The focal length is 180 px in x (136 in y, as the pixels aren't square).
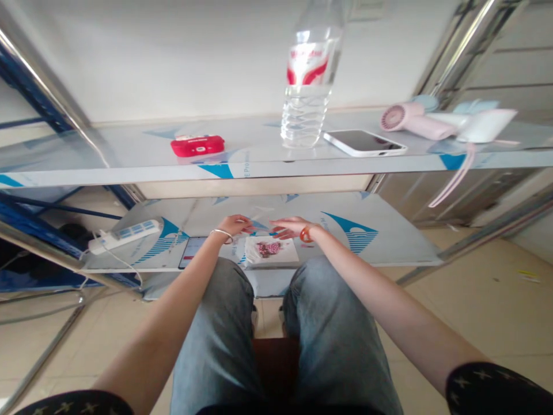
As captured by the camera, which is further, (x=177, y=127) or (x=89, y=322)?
(x=89, y=322)

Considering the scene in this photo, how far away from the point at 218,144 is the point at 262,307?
993 millimetres

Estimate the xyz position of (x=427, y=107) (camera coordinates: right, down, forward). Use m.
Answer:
(0.306, -0.275, 0.426)

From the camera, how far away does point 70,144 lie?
0.557m

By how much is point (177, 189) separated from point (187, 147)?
755mm

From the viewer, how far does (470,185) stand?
129.4 centimetres

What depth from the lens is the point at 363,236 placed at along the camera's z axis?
0.698 meters

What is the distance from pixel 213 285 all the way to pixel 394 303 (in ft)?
0.890

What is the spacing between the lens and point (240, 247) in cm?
63.9

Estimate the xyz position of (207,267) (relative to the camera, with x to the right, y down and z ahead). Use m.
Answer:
(-0.122, 0.139, 0.309)

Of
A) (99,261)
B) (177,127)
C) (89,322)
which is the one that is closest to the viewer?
(177,127)

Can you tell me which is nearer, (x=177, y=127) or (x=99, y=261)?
(x=177, y=127)

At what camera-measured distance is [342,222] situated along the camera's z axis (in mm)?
761

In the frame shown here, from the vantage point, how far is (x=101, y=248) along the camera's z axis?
0.557 meters

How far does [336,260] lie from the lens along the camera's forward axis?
1.157ft

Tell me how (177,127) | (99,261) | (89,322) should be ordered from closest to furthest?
1. (177,127)
2. (99,261)
3. (89,322)

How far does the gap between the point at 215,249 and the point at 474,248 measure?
2.199 feet

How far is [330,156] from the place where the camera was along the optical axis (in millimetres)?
346

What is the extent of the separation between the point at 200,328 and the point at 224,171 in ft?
1.124

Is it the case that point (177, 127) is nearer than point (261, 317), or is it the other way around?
point (177, 127)

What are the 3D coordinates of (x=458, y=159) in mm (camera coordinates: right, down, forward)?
(253, -90, 299)

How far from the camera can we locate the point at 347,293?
0.322 m

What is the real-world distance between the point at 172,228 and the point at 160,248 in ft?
0.402
